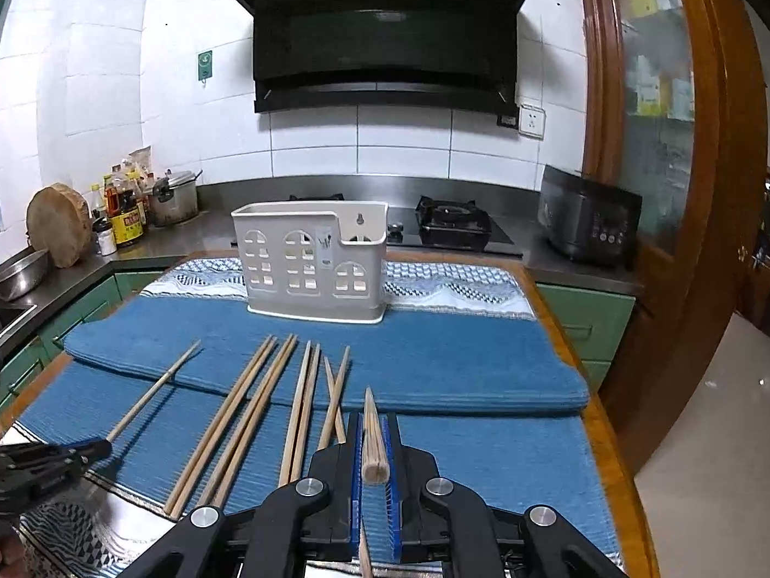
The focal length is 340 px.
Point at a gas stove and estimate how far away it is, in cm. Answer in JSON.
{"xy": [451, 223], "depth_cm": 88.8}
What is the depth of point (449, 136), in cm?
99.5
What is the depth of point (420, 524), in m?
0.066
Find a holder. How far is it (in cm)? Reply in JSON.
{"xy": [315, 262], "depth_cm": 39.0}
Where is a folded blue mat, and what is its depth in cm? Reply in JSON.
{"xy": [468, 371], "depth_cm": 34.2}
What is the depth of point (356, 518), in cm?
6.8
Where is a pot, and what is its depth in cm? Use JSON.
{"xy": [172, 196], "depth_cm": 99.8}
